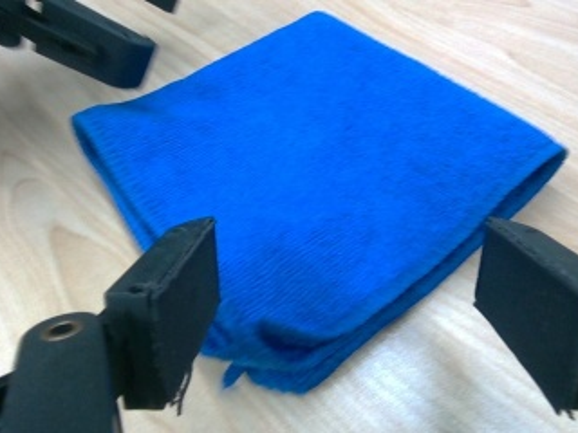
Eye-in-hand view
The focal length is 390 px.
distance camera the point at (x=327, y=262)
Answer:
13.6 centimetres
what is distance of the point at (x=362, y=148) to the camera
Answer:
15.9 centimetres
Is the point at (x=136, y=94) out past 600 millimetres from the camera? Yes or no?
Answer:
no
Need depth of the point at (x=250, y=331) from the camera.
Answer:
11.7 centimetres
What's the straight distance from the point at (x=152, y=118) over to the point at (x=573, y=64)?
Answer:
21.2 centimetres
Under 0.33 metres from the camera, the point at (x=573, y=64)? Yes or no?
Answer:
yes
